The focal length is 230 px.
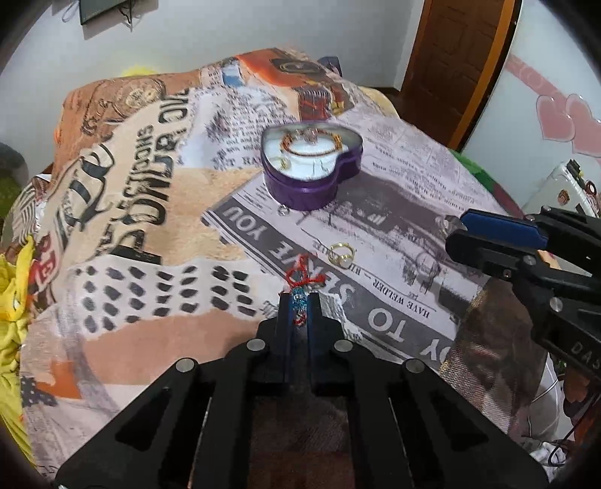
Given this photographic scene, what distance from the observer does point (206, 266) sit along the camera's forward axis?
142 mm

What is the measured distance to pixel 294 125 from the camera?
0.22 metres

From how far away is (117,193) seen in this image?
0.575 feet

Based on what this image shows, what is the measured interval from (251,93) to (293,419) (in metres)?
0.36

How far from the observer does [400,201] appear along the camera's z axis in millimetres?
192

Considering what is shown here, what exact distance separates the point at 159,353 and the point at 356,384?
3.61 inches

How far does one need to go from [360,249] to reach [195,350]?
0.414ft

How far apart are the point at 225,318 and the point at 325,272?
2.88 inches

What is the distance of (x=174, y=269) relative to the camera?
0.14 m

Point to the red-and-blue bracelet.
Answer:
(303, 284)

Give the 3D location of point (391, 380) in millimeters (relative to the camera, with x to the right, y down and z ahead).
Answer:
(31, 46, 64)

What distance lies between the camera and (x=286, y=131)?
220 millimetres

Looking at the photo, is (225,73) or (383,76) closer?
(225,73)

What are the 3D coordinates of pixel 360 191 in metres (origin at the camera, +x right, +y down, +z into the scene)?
(0.054, -0.047, 0.203)

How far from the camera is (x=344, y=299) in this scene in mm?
143

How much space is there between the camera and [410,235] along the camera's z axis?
16.9 cm

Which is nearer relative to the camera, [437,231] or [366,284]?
[366,284]

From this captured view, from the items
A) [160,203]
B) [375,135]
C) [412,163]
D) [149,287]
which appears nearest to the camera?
[149,287]
